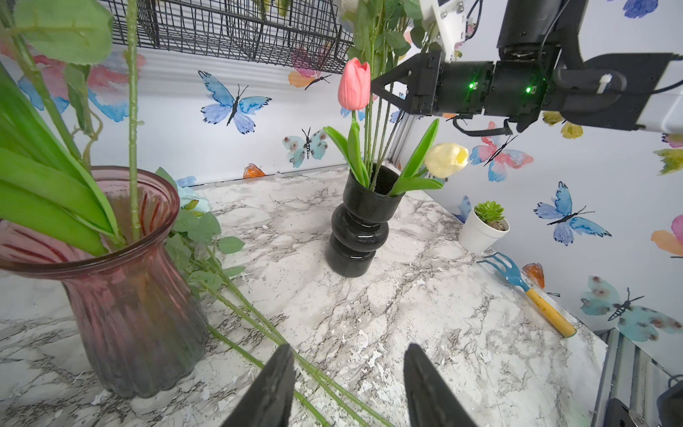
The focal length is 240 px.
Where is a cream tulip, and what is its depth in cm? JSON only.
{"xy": [446, 157], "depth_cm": 23.8}
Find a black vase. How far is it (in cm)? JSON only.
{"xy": [361, 215], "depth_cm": 37.0}
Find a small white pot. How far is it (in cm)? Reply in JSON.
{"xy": [477, 236], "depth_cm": 58.1}
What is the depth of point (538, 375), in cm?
41.2
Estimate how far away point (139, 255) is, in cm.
15.8
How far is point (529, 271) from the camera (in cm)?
66.3
